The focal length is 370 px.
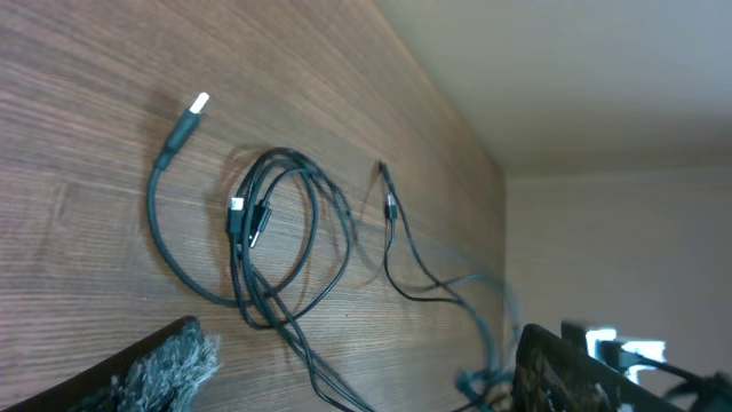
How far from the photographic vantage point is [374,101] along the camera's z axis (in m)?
0.413

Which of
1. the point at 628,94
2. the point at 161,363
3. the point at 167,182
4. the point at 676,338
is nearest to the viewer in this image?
the point at 161,363

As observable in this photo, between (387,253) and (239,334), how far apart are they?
0.691 ft

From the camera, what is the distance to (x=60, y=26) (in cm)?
17.2

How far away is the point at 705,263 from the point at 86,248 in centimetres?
103.9

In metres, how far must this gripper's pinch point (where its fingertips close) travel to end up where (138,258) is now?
0.159

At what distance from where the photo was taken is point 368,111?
40.3cm

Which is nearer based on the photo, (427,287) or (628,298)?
(427,287)

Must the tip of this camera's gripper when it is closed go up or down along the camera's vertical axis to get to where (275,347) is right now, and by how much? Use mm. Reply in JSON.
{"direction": "down", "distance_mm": 72}

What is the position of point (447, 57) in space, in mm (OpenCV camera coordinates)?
(116, -213, 528)

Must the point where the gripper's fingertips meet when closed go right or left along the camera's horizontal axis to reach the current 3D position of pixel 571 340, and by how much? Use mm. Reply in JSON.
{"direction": "right", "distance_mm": 178}

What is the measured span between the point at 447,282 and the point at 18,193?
1.740 feet

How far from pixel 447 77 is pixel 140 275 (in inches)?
19.94

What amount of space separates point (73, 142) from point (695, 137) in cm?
94.5

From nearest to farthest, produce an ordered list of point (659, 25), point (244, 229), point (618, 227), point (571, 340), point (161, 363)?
1. point (161, 363)
2. point (244, 229)
3. point (571, 340)
4. point (659, 25)
5. point (618, 227)

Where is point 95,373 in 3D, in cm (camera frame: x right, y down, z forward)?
(-4.6, 2.8, 6.3)

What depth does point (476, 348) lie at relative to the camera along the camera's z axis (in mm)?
712

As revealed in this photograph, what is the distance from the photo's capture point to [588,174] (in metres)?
0.910

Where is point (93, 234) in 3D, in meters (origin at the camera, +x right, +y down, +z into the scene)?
(-0.134, 0.013, 0.181)

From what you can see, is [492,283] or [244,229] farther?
[492,283]

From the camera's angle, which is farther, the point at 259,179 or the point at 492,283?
the point at 492,283

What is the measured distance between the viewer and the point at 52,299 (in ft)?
0.544

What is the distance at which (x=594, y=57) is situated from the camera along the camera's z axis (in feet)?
1.655

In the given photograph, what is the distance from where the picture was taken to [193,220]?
22.6 cm

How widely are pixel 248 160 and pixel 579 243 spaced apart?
2.878 ft

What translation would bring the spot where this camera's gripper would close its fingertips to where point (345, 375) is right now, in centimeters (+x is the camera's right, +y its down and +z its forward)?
(-1.9, 12.7, 25.8)

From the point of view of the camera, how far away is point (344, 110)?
0.365 m
